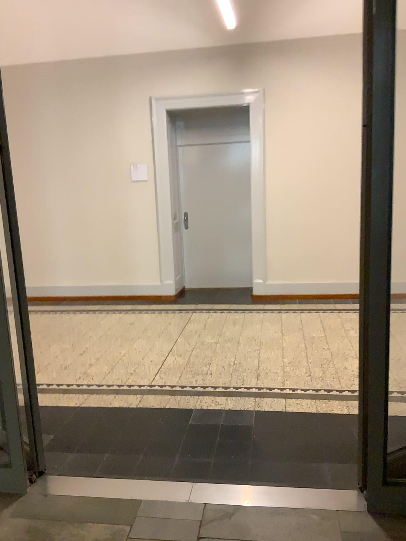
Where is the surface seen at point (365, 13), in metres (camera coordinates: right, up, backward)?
(0.64, 1.02, -2.01)

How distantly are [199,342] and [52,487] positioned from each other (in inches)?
89.2

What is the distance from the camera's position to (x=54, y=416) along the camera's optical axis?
327 centimetres

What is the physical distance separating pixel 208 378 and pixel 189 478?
1.32m

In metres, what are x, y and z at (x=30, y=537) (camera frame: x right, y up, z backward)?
(-0.75, -1.16, -2.18)

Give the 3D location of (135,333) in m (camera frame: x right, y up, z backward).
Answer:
(-0.66, -0.62, -4.95)

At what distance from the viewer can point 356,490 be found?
7.87 feet

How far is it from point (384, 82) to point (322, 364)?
251 centimetres

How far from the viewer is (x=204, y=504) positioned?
2.34 metres

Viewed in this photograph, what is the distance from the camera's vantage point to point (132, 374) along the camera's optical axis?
3.98 metres

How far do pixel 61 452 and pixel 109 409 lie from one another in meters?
0.59

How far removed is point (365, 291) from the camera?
2.09 m

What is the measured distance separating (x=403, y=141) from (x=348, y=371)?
1755mm

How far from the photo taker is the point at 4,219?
233 centimetres

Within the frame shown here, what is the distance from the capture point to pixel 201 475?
8.41ft

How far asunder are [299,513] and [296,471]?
33 cm

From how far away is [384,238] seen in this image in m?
2.05

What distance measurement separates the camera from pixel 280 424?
3095 millimetres
